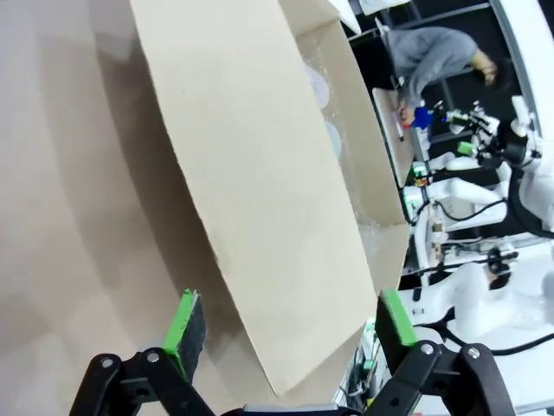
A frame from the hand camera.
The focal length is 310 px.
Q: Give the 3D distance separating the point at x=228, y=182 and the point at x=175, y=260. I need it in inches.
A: approx. 3.1in
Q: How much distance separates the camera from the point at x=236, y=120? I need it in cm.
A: approx. 19.8cm
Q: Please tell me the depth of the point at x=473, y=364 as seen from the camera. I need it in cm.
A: approx. 7.9cm
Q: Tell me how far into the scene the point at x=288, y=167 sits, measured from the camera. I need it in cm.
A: approx. 22.1cm
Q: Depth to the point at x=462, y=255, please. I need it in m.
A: approx. 4.608m
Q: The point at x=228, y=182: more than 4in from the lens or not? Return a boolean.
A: true
